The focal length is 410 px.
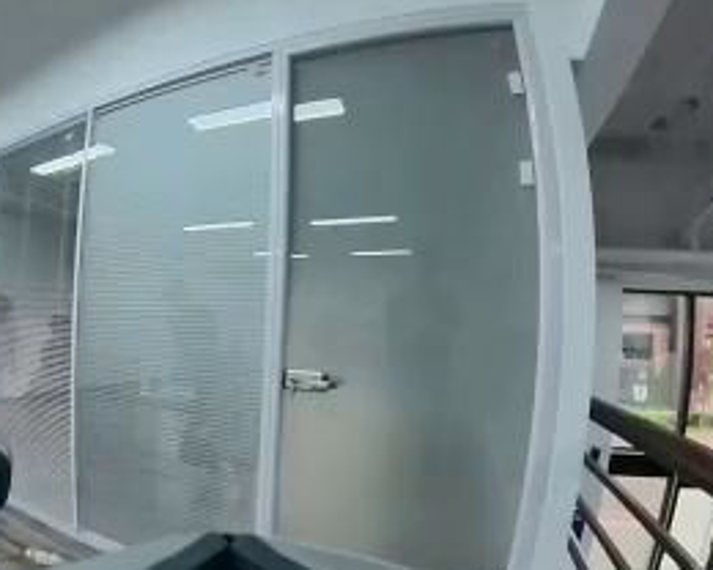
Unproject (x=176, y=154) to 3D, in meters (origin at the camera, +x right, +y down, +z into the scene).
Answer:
(-0.769, -0.601, 1.689)

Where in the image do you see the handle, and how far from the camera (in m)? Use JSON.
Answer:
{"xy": [300, 382], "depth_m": 1.480}

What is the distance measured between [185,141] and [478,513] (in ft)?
6.122

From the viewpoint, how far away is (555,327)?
1294 mm

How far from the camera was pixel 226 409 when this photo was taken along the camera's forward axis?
150.6cm

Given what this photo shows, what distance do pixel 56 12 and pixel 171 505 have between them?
3153mm

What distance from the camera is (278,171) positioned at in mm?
1559

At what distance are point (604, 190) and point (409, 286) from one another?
3780 mm

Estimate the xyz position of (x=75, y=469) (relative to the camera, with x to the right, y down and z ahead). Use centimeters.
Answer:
(-138.5, 95.0, 163.6)

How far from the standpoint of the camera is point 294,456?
1457mm

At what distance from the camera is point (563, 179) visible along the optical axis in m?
1.322

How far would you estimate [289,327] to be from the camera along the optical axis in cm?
152.1

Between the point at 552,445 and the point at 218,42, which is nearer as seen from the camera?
the point at 552,445

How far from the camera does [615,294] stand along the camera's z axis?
421.3 centimetres

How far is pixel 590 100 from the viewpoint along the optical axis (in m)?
1.592

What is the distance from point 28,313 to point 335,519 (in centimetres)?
193.8

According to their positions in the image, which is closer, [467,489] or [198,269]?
[467,489]

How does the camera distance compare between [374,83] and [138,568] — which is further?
[374,83]
